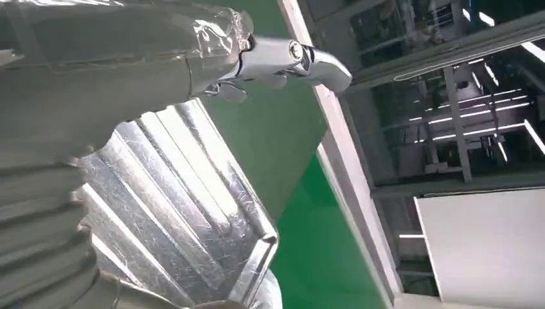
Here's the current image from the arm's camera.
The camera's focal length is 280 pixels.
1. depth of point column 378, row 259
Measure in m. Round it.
3.24 m.
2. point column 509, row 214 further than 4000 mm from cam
Nope.
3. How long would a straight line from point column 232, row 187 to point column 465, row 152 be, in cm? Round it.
282 cm.
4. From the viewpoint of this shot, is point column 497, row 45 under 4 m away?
Yep.
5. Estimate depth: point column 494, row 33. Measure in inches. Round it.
77 in.
